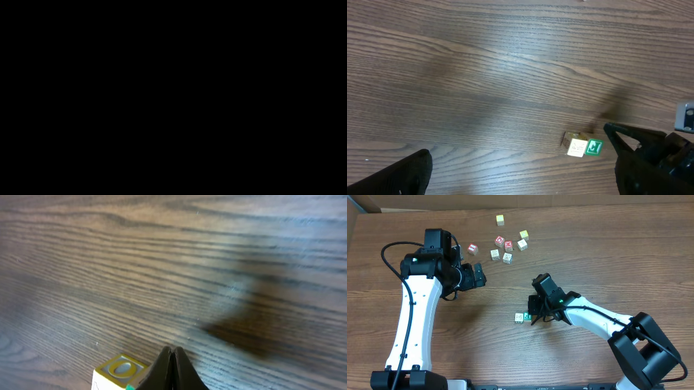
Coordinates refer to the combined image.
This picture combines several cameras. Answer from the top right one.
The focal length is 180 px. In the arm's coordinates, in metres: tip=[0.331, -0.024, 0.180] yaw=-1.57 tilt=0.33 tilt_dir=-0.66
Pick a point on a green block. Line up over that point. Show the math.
Green block: at (595, 147)
Spot straight below the gripper: (496, 95)
Error right in the image ≈ 0.165 m
Error up in the image ≈ -0.090 m
Image right, in the arm's axes = (cos(yaw), sin(yaw)) = (cos(-1.57), sin(-1.57)) = (0.001, -1.000)
Image up, in the arm's axes = (-sin(yaw), cos(yaw)) = (1.000, 0.001)
Move = error right * image right + error up * image up = 0.165 * (0.001, -1.000) + (-0.090) * (1.000, 0.001) = (-0.090, -0.165) m
Target = tip + move = (0.331, -0.024) + (-0.090, -0.165) = (0.241, -0.189) m
Length of the move = sqrt((-0.090)^2 + (-0.165)^2) = 0.188 m
Lined up already (within 0.02 m)? 0.188 >= 0.02, so no
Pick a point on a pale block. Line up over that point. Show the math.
Pale block: at (577, 147)
Spot straight below the gripper: (496, 95)
Error right in the image ≈ 0.132 m
Error up in the image ≈ -0.087 m
Image right, in the arm's axes = (cos(yaw), sin(yaw)) = (cos(-1.57), sin(-1.57)) = (0.001, -1.000)
Image up, in the arm's axes = (-sin(yaw), cos(yaw)) = (1.000, 0.001)
Move = error right * image right + error up * image up = 0.132 * (0.001, -1.000) + (-0.087) * (1.000, 0.001) = (-0.087, -0.132) m
Target = tip + move = (0.331, -0.024) + (-0.087, -0.132) = (0.244, -0.156) m
Length of the move = sqrt((-0.087)^2 + (-0.132)^2) = 0.158 m
Lined up already (within 0.02 m)? 0.158 >= 0.02, so no
